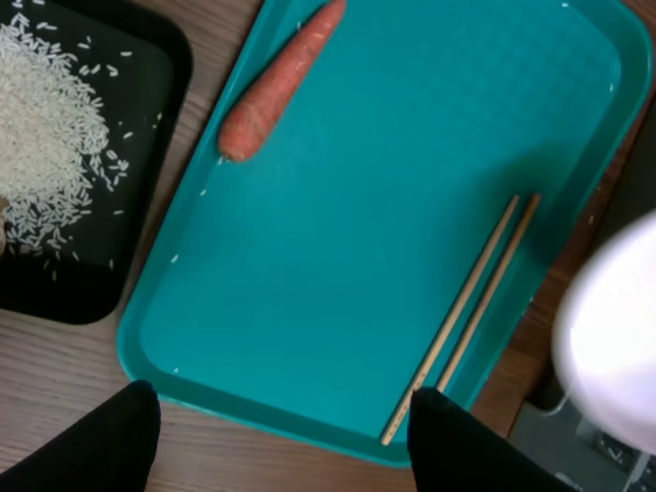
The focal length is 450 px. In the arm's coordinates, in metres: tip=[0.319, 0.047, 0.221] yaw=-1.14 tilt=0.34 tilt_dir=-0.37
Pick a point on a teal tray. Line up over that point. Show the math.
Teal tray: pixel (468, 101)
Where the gripper would land: (202, 225)
Error right in the image ~ 0.201 m
Error up in the image ~ 0.089 m
Image right, in the arm's axes = (cos(yaw), sin(yaw)) = (cos(-1.14), sin(-1.14)) = (0.418, -0.909)
Image up, in the arm's axes = (-sin(yaw), cos(yaw)) = (0.909, 0.418)
Move = error right * image right + error up * image up = 0.201 * (0.418, -0.909) + 0.089 * (0.909, 0.418) = (0.165, -0.146) m
Goal = tip + move = (0.319, 0.047) + (0.165, -0.146) = (0.484, -0.099) m
Length of the move = sqrt(0.165**2 + (-0.146)**2) = 0.220 m
Lined up before the move (within 0.02 m)? 0.220 >= 0.02, so no
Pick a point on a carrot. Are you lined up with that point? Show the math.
Carrot: pixel (252, 118)
Where the gripper would land: (202, 225)
Error right in the image ~ 0.030 m
Error up in the image ~ 0.071 m
Image right, in the arm's axes = (cos(yaw), sin(yaw)) = (cos(-1.14), sin(-1.14)) = (0.418, -0.909)
Image up, in the arm's axes = (-sin(yaw), cos(yaw)) = (0.909, 0.418)
Move = error right * image right + error up * image up = 0.030 * (0.418, -0.909) + 0.071 * (0.909, 0.418) = (0.077, 0.002) m
Goal = tip + move = (0.319, 0.047) + (0.077, 0.002) = (0.396, 0.049) m
Length of the move = sqrt(0.077**2 + 0.002**2) = 0.077 m
Lined up (within 0.02 m)? 0.077 >= 0.02, so no
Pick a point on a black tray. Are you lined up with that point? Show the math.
Black tray: pixel (8, 284)
Where the gripper would land: (202, 225)
Error right in the image ~ -0.124 m
Error up in the image ~ -0.034 m
Image right, in the arm's axes = (cos(yaw), sin(yaw)) = (cos(-1.14), sin(-1.14)) = (0.418, -0.909)
Image up, in the arm's axes = (-sin(yaw), cos(yaw)) = (0.909, 0.418)
Move = error right * image right + error up * image up = -0.124 * (0.418, -0.909) + (-0.034) * (0.909, 0.418) = (-0.083, 0.099) m
Goal = tip + move = (0.319, 0.047) + (-0.083, 0.099) = (0.236, 0.146) m
Length of the move = sqrt((-0.083)**2 + 0.099**2) = 0.129 m
Lined up (within 0.02 m)? 0.129 >= 0.02, so no
